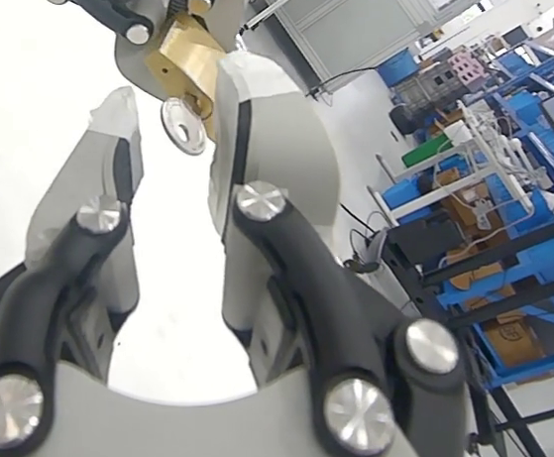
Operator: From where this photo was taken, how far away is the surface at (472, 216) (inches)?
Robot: That's 125.6 in.
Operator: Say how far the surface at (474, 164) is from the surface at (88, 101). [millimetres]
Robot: About 3278 mm.
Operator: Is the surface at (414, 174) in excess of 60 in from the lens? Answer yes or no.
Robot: Yes
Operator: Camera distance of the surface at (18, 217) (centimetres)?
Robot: It's 27.4 cm away.
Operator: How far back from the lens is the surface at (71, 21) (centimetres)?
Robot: The depth is 37.6 cm.
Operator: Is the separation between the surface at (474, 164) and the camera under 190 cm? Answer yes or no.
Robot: No
